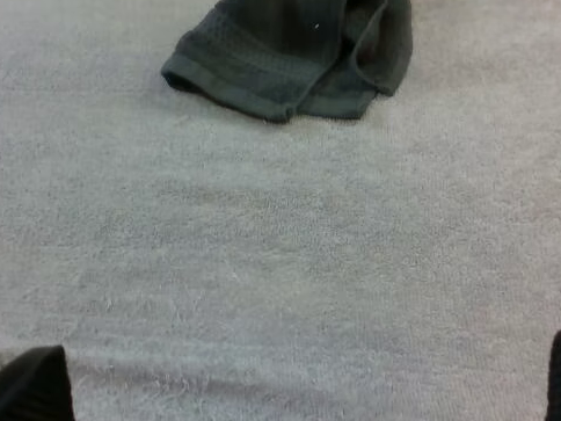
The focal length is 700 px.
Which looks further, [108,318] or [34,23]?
[34,23]

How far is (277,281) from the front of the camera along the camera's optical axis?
0.414 m

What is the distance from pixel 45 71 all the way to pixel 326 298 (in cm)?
33.3

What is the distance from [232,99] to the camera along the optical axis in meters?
0.532

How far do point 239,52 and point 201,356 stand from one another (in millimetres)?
267

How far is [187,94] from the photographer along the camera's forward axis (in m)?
0.551

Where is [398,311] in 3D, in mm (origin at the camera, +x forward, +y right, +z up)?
(392, 65, -56)

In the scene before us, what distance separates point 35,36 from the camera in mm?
628

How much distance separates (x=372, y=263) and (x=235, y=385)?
110mm

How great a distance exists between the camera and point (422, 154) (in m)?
0.480

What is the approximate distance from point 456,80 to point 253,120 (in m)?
0.154

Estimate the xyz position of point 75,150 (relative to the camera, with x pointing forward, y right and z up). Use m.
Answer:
(0.515, -0.149, 0.044)

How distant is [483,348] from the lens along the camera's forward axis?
0.371m

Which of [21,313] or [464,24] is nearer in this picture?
[21,313]

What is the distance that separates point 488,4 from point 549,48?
0.077 m

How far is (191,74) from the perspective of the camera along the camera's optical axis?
544 millimetres

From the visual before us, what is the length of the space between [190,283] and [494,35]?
1.060 ft

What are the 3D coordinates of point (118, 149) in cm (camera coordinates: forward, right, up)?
(51.2, -11.7, 4.4)

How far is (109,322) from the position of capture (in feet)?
1.323

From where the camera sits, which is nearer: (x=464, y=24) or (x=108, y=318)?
(x=108, y=318)

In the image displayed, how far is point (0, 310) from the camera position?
16.41 inches
